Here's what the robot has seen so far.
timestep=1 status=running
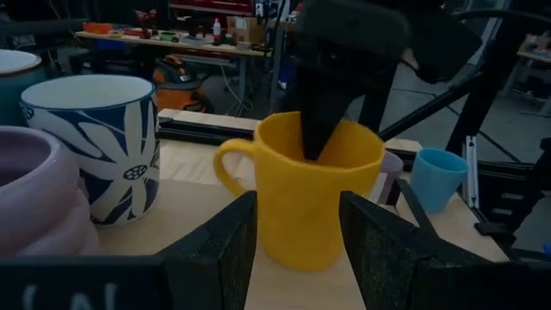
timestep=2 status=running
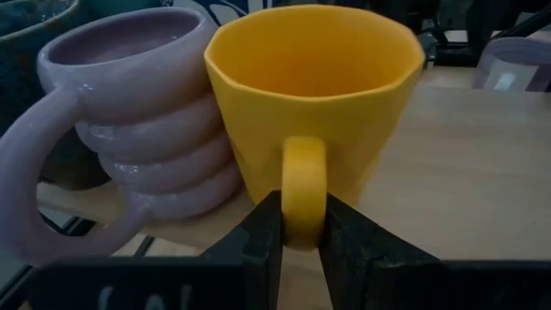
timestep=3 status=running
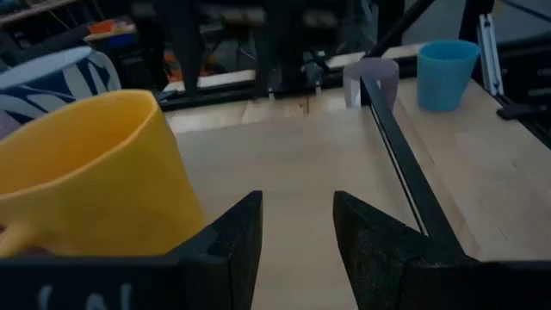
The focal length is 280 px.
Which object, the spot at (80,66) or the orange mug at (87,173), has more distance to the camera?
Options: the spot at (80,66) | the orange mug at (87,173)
the spot at (80,66)
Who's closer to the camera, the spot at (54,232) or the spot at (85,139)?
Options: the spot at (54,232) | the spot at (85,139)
the spot at (54,232)
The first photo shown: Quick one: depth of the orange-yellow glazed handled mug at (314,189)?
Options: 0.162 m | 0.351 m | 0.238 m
0.162 m
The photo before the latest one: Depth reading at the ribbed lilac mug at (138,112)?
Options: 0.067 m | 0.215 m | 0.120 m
0.120 m
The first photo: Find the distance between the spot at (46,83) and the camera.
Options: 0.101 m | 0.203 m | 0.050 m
0.203 m
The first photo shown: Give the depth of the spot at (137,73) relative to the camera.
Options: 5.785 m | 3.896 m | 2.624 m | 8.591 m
2.624 m
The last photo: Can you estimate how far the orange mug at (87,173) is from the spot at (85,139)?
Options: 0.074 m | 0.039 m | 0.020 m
0.074 m
